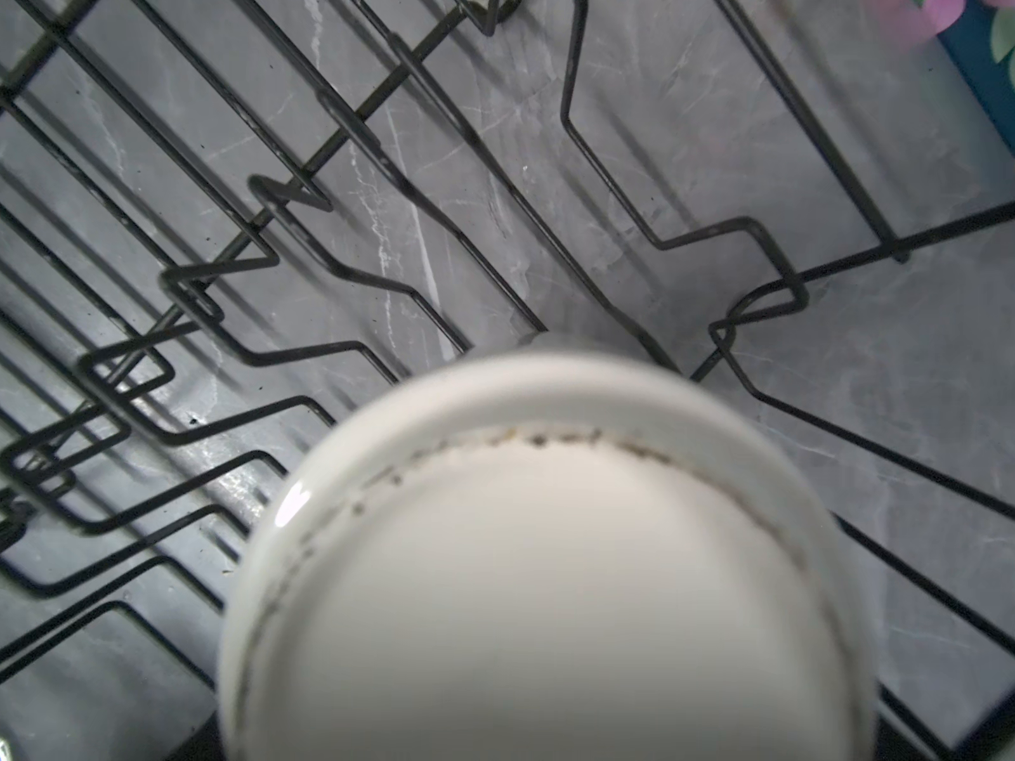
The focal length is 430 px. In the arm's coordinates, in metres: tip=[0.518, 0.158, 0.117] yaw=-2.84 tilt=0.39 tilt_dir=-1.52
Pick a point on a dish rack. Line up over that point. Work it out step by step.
Dish rack: at (134, 357)
Where the gripper would land: (514, 470)
Error right in the image ≈ -0.148 m
Error up in the image ≈ 0.047 m
Image right, in the arm's axes = (cos(yaw), sin(yaw)) = (cos(-2.84), sin(-2.84)) = (-0.955, -0.297)
Image up, in the arm's axes = (-sin(yaw), cos(yaw)) = (0.297, -0.955)
Move = error right × image right + error up × image up = -0.148 × (-0.955, -0.297) + 0.047 × (0.297, -0.955) = (0.155, -0.001) m
Goal = tip + move = (0.518, 0.158) + (0.155, -0.001) = (0.673, 0.157) m
Length of the move = √(0.155² + (-0.001)²) = 0.155 m
Lined up before the move (within 0.02 m)? 0.155 ≥ 0.02, so no
